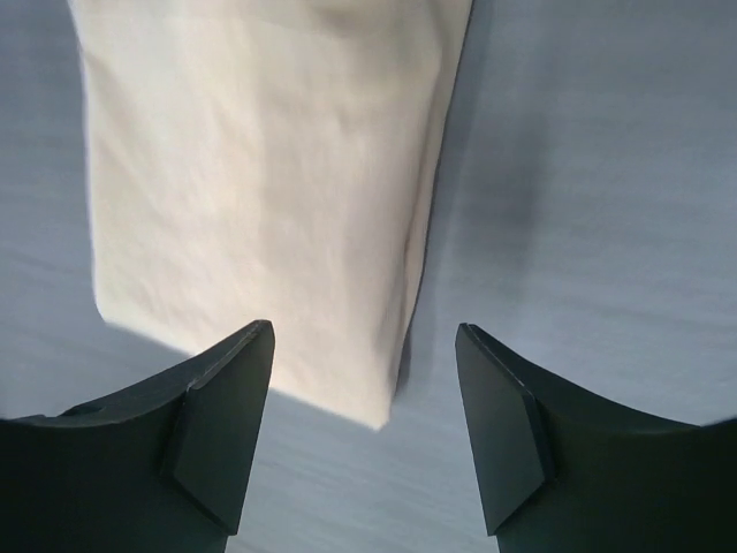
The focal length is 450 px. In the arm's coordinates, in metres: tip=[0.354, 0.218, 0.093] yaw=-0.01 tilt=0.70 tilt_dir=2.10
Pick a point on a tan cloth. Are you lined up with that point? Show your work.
Tan cloth: at (265, 133)
Where the gripper would land, going straight down: (429, 271)
Gap right in the picture ≈ -0.077 m
Gap up in the picture ≈ 0.064 m
Picture right, in the arm's axes = (cos(yaw), sin(yaw)) = (cos(-0.01), sin(-0.01)) = (1.000, -0.010)
Picture up, in the arm's axes = (-sin(yaw), cos(yaw)) = (0.010, 1.000)
Move = gap right · picture right + gap up · picture up = -0.077 · (1.000, -0.010) + 0.064 · (0.010, 1.000) = (-0.076, 0.065) m
Goal = tip + move = (0.354, 0.218) + (-0.076, 0.065) = (0.278, 0.283) m
Distance to move = √((-0.076)² + 0.065²) = 0.100 m
Lined up (within 0.02 m)? 0.100 ≥ 0.02, so no
